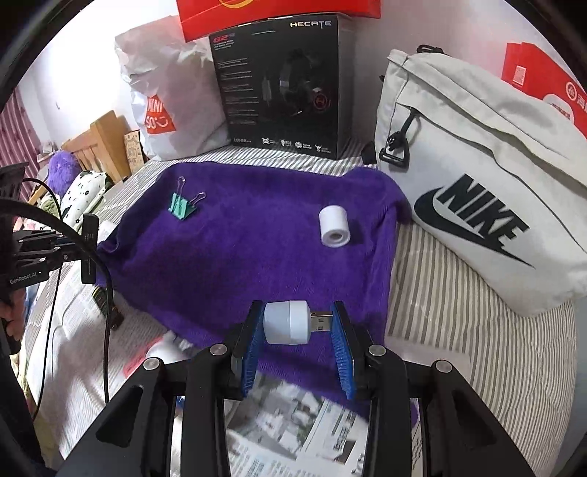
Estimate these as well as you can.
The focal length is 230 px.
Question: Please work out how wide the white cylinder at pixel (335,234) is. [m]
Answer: 0.027 m

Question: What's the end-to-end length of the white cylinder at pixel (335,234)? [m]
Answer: 0.042 m

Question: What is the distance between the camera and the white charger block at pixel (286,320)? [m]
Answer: 0.105 m

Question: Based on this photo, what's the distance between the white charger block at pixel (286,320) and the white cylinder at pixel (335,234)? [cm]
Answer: 13.2 cm

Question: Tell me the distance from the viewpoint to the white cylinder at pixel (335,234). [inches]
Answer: 8.6 in

